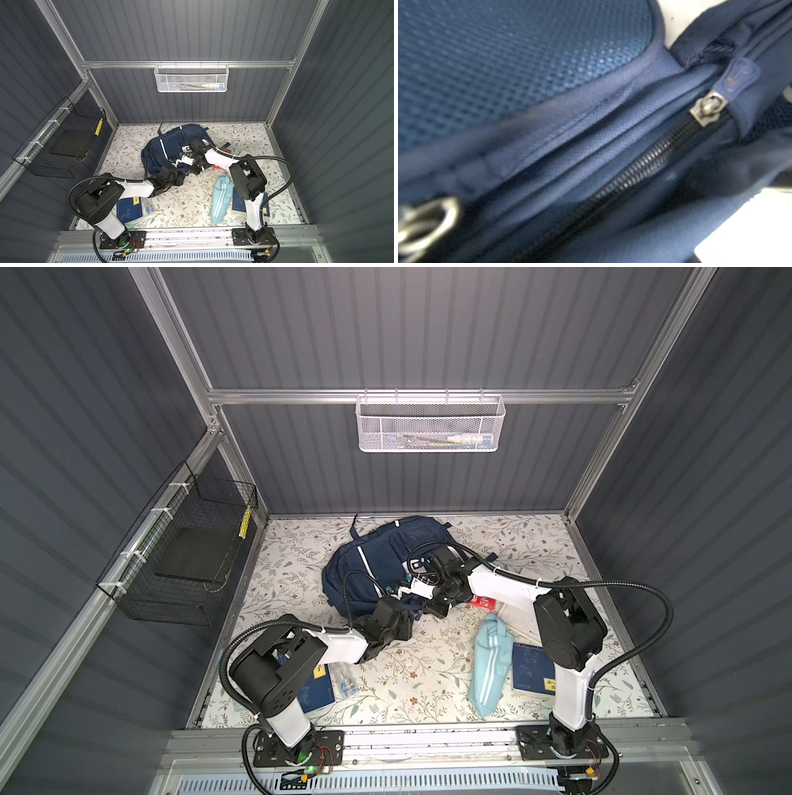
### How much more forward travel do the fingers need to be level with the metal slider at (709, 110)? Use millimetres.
Looks like 10 mm.

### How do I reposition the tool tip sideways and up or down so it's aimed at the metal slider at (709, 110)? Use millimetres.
The move is 36 mm right and 62 mm up.

